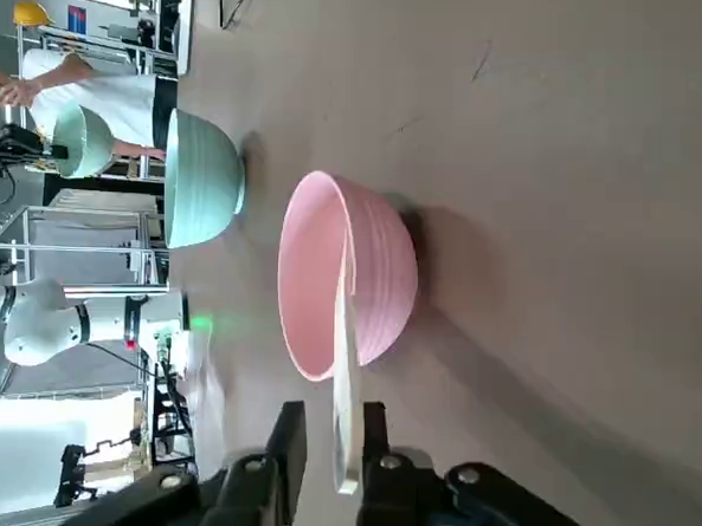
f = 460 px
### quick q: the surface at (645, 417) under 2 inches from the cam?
no

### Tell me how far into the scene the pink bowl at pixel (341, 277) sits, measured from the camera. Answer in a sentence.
Relative to the camera, the pink bowl at pixel (341, 277) sits at a depth of 8.5 inches.

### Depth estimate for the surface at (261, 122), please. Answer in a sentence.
The range from the camera to the surface at (261, 122) is 23.6 inches.

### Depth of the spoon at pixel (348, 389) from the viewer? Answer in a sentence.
Measured from the camera, the spoon at pixel (348, 389) is 5.8 inches away.

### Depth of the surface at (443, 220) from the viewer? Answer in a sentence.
The picture puts the surface at (443, 220) at a depth of 9.7 inches.

